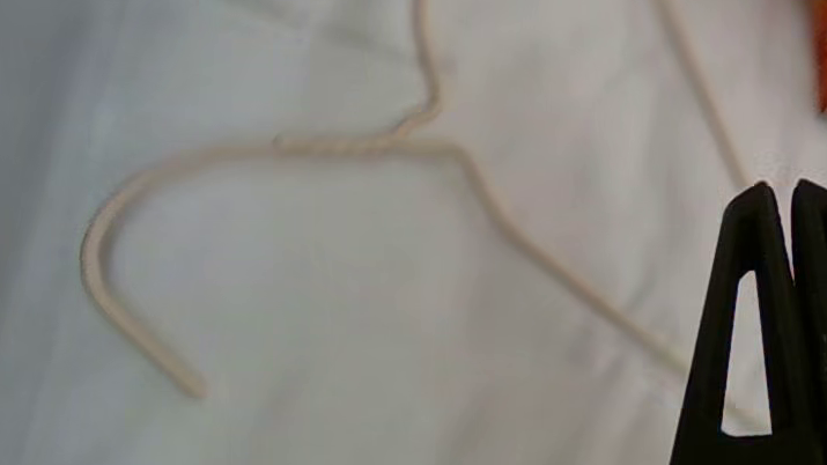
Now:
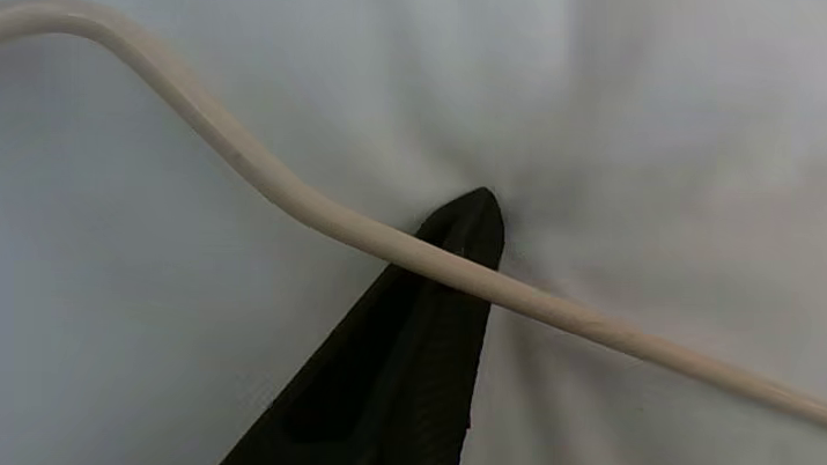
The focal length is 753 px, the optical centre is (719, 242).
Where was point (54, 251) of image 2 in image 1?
[486, 201]
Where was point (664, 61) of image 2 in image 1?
[670, 177]
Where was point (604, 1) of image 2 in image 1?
[651, 153]
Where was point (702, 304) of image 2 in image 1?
[668, 267]
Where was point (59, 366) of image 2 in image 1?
[482, 231]
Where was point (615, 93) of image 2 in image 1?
[649, 185]
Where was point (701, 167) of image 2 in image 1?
[677, 217]
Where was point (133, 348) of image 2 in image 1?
[498, 232]
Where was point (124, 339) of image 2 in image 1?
[496, 229]
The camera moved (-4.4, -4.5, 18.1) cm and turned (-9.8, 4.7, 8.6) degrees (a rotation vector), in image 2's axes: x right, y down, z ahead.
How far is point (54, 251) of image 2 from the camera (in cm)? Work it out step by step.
In image 1: (486, 201)
Lens distortion: too large to triangulate
Estimated depth ≈ 7.2 cm
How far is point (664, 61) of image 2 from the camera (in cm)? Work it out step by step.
In image 1: (670, 177)
Lens distortion: small
Corrected for the turn = (670, 177) rotated by (9.8, -4.7, -8.6) degrees = (586, 56)
Shift in x = 586 - 664 = -78 px
Pixels from centre = 586 - 719 = -133 px
Depth = (focal length × move right - pixels from centre × move ahead) / shift = (753 × (-4.4) - (-133) × 18.1) / (-78) = (-3313.2 - (-2407.3)) / (-78) = -905.9 / (-78) = 11.6 cm
